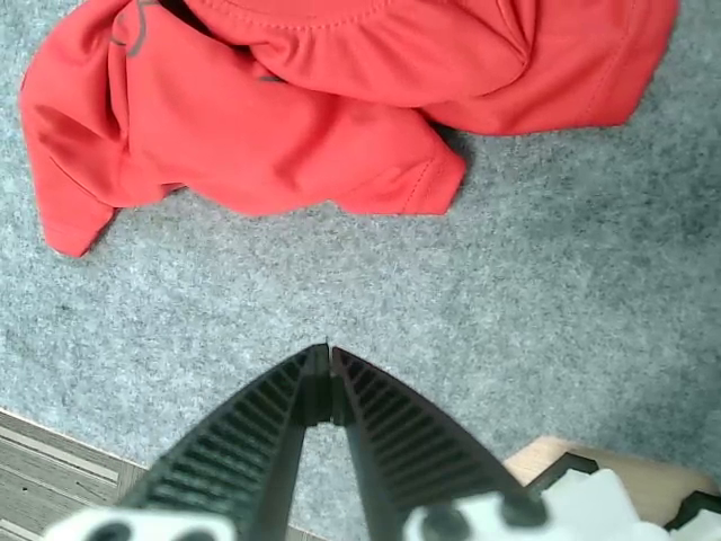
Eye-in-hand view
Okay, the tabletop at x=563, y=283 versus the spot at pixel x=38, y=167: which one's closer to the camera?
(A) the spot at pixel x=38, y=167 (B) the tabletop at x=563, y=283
(B) the tabletop at x=563, y=283
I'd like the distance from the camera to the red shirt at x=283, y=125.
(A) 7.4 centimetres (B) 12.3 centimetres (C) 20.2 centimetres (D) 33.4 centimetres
(C) 20.2 centimetres
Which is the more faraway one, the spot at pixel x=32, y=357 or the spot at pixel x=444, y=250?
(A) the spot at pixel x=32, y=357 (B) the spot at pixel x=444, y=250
(A) the spot at pixel x=32, y=357
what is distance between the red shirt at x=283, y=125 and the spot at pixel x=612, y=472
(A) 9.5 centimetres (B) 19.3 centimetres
(B) 19.3 centimetres
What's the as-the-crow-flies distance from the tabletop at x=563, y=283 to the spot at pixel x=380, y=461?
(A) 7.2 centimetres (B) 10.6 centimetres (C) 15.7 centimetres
(C) 15.7 centimetres
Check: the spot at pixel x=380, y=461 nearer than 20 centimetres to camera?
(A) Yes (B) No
(A) Yes
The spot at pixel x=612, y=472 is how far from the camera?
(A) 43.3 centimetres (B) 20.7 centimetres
(B) 20.7 centimetres
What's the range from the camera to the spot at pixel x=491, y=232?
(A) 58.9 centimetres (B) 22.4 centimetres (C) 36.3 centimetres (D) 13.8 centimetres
(B) 22.4 centimetres
